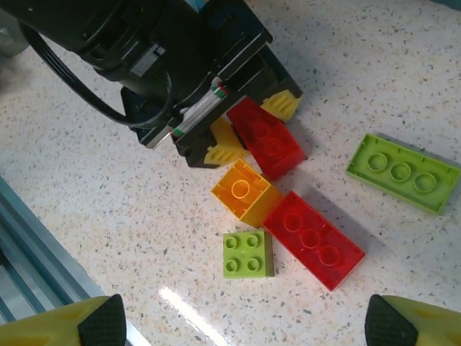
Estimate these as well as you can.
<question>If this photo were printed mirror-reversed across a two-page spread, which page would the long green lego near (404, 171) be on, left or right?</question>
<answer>left</answer>
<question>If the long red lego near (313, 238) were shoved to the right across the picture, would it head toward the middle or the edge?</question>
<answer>the edge</answer>
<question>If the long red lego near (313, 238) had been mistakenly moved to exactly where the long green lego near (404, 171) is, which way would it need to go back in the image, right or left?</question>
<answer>left</answer>
